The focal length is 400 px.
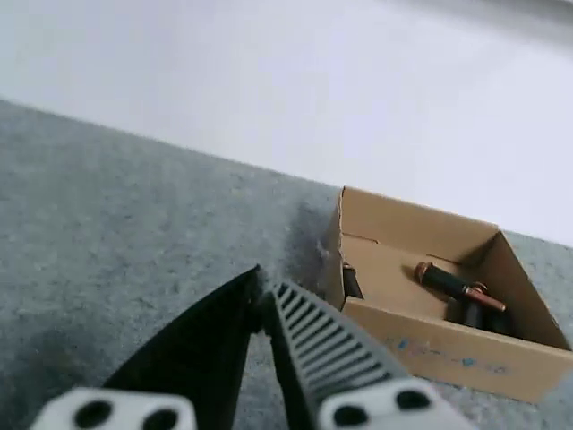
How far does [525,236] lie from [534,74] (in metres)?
0.188

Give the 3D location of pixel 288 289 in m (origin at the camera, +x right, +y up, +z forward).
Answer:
(0.001, -0.021, 0.117)

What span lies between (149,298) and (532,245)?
42.3cm

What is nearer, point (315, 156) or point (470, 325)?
point (470, 325)

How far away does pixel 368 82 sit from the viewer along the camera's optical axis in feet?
1.367

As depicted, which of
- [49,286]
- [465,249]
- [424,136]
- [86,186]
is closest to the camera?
[49,286]

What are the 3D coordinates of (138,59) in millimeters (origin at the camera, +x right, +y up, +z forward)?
(-155, 163, 424)

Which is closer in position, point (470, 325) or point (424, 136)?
point (470, 325)

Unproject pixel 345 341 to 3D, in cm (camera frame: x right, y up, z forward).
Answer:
(1.4, -3.0, 9.6)

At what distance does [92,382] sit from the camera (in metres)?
0.213

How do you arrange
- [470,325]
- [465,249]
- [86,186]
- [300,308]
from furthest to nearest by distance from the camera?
[465,249]
[86,186]
[470,325]
[300,308]

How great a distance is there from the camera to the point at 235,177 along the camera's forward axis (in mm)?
424

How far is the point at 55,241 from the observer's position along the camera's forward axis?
29.1cm

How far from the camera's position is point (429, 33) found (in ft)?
1.270

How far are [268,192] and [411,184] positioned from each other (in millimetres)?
176

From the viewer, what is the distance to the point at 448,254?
39.6 cm

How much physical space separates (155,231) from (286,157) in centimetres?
19.6

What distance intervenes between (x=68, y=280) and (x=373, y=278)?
0.230 meters

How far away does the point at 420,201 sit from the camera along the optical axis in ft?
1.594

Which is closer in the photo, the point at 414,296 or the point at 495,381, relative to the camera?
the point at 495,381

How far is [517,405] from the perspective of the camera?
27.1 cm

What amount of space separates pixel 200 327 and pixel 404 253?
31.3 centimetres

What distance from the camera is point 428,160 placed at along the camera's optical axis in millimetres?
456
